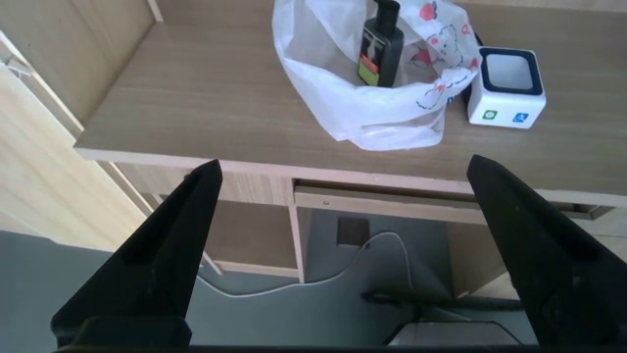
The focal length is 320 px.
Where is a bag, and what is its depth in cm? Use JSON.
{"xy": [388, 119], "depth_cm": 40.5}
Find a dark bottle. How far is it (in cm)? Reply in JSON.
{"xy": [382, 39], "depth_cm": 44.9}
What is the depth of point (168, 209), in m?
0.099
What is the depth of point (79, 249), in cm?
116.3
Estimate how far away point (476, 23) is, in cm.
64.4
